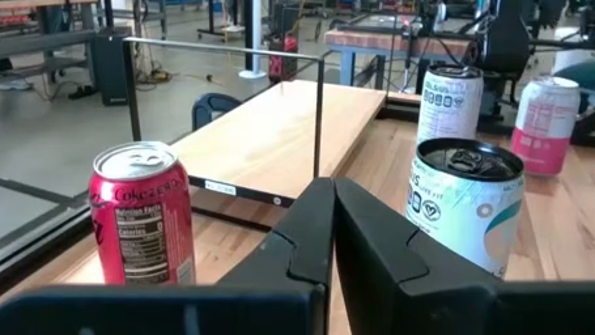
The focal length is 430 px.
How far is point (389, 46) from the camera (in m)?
1.75
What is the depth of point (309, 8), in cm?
437.4
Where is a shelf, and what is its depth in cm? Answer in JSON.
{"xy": [281, 134], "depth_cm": 55.5}
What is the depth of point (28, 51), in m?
3.15
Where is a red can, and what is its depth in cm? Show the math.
Pixel: (143, 211)
Opposite edges: (91, 218), (189, 210)
Span in pixels = √((189 - 91)² + (218 - 210)²) = 98 px
True span ≈ 6.1 cm
Distance from the camera = focal length × true span / span in pixels = 430 × 6.1 / 98 = 26.8 cm
